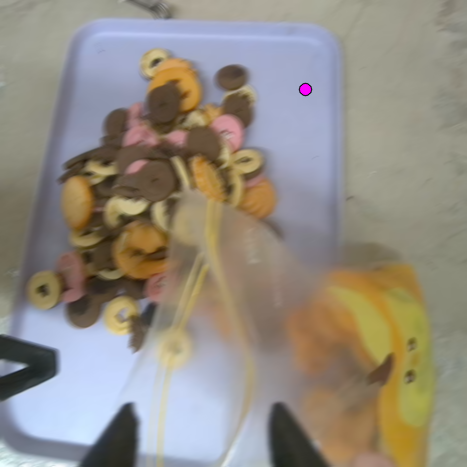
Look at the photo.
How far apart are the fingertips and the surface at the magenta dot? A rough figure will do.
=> 29 centimetres
